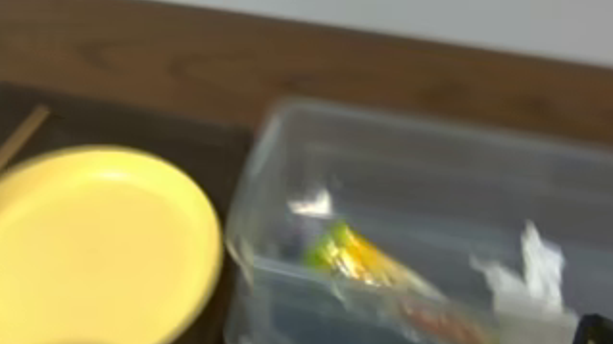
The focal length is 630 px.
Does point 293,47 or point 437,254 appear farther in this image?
point 293,47

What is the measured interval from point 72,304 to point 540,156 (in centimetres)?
30.8

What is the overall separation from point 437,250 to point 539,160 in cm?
9.1

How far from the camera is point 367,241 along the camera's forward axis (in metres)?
0.417

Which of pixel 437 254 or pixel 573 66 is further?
pixel 573 66

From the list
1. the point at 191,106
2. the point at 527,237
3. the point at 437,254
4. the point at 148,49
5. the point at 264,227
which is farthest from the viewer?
the point at 148,49

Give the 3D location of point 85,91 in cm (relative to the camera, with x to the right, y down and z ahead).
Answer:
(-20.1, -7.3, 54.7)

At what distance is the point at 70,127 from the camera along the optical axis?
1.660 feet

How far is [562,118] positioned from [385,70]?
159mm

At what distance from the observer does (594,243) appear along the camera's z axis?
0.430m

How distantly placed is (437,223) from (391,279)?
0.204 feet

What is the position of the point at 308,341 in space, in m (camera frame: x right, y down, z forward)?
(0.000, 0.102, 0.382)

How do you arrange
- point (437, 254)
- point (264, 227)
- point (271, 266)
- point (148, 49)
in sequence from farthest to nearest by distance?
point (148, 49)
point (437, 254)
point (264, 227)
point (271, 266)

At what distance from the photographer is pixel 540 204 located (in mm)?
416

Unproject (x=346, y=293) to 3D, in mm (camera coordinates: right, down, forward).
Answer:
(20, 63, 332)

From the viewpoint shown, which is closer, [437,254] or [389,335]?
[389,335]

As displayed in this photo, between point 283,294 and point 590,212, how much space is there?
20.7 cm

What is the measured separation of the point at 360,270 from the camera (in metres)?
0.408

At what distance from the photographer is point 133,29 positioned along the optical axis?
61.6 cm

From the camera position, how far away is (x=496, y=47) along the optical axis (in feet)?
2.053

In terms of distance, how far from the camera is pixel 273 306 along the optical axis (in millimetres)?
369

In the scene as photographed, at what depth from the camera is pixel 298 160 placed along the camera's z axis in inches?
16.17

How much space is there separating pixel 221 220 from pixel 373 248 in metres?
0.113
